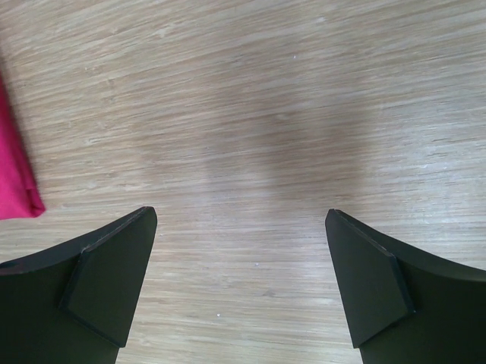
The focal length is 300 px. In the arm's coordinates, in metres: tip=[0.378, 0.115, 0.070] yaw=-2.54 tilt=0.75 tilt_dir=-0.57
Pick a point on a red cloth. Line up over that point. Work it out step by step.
Red cloth: pixel (20, 201)
Spot straight below the gripper: (267, 193)
Gap right in the picture ≈ -0.217 m
Gap up in the picture ≈ -0.022 m
Picture right, in the arm's axes = (cos(yaw), sin(yaw)) = (cos(-2.54), sin(-2.54)) = (-0.824, -0.566)
Picture up, in the arm's axes = (-sin(yaw), cos(yaw)) = (0.566, -0.824)
Move = gap right × picture right + gap up × picture up = -0.217 × (-0.824, -0.566) + (-0.022) × (0.566, -0.824) = (0.166, 0.141) m
New position = tip + move = (0.378, 0.115) + (0.166, 0.141) = (0.544, 0.256) m
Distance to move = √(0.166² + 0.141²) = 0.218 m
Lined up before the move (within 0.02 m)? 0.218 ≥ 0.02, so no
